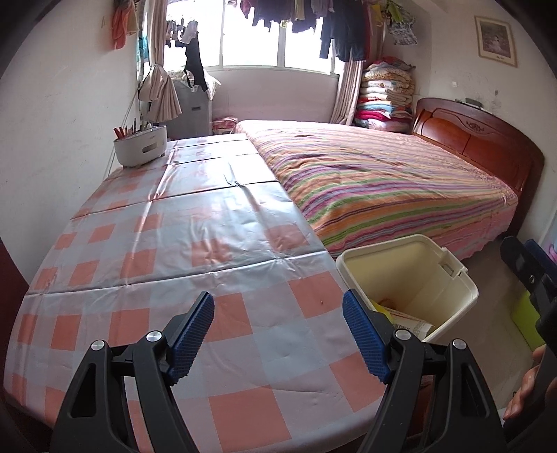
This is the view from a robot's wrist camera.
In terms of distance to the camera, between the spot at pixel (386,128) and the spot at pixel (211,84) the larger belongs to the spot at pixel (386,128).
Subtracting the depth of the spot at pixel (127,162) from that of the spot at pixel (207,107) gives 119 centimeters.
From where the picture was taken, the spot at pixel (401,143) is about 126 centimeters away.
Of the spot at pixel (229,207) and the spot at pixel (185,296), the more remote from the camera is the spot at pixel (229,207).
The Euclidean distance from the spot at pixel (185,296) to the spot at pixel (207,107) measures 214 centimeters.
